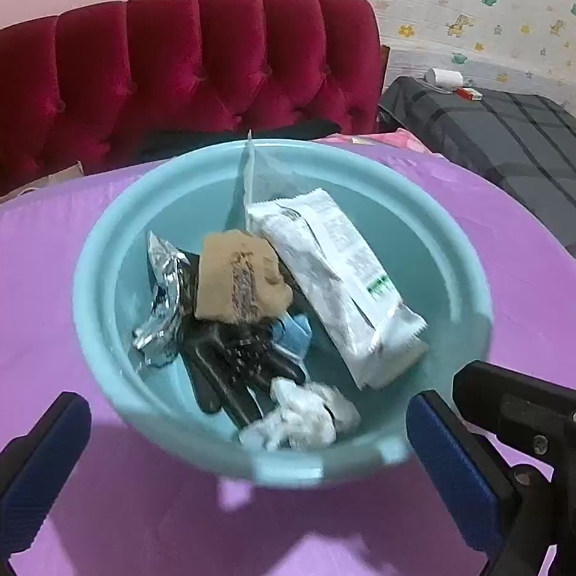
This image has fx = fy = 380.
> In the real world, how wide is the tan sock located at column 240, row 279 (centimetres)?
Just about 5.8 centimetres.
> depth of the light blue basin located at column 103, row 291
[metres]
That's 0.227 metres.
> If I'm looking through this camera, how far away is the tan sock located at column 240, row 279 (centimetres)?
Roughly 24.5 centimetres.
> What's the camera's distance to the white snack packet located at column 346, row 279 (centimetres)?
Approximately 24.0 centimetres.
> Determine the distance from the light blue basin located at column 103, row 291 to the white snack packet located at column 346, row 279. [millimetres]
That's roughly 153 millimetres.
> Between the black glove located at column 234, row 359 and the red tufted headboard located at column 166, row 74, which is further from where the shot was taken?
The red tufted headboard is further.
